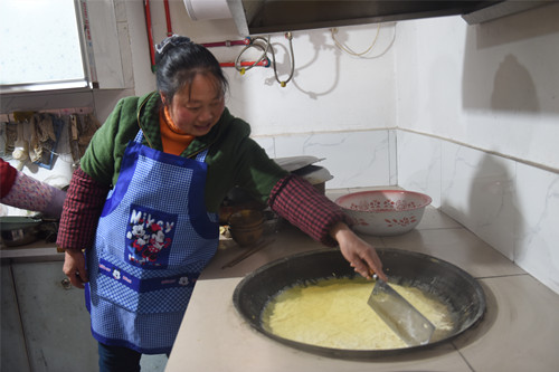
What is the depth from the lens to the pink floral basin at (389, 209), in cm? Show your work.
Edges: (335, 202), (431, 202)
Physical size across the line of sight ≈ 29.5 cm
Size in pixels = 431 - 335 = 96 px
Focal length ≈ 400 px
Depth = focal length · physical size / size in pixels = 400 · 29.5 / 96 = 122.9 cm
